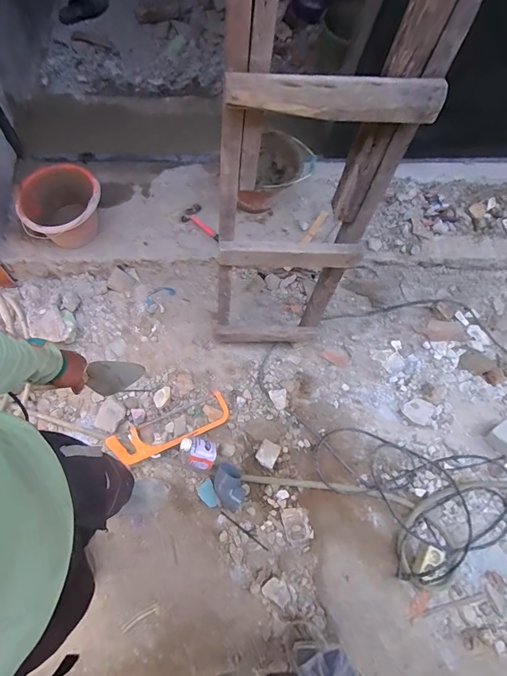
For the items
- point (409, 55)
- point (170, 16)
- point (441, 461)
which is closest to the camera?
point (409, 55)

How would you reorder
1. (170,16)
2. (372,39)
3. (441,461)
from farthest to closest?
(170,16), (441,461), (372,39)

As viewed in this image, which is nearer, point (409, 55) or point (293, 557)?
point (409, 55)

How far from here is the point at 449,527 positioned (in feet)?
4.61

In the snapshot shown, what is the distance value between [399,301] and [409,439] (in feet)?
1.74

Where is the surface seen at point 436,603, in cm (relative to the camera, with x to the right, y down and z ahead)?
(57.6, 85.8, 134.5)

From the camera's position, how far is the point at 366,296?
1608mm

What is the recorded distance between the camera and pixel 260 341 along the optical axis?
4.535 feet

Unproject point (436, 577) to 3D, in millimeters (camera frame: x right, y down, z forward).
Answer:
(566, 765, 1327)

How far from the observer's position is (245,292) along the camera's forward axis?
148.6 centimetres

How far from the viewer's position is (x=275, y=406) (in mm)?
1432

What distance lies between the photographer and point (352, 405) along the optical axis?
4.860 feet

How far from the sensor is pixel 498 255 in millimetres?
1661

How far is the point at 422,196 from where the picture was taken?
5.514 feet

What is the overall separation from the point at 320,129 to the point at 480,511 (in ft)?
5.14

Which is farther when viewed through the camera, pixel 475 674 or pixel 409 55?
pixel 475 674

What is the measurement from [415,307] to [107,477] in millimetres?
1370

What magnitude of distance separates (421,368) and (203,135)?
138.6 centimetres

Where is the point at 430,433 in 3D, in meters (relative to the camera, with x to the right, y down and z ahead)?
(0.621, 0.344, 1.482)

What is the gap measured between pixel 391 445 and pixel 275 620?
2.290ft

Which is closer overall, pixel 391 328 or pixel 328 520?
pixel 328 520

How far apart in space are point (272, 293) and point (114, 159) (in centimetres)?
87.9

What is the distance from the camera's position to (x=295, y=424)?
1.44 meters
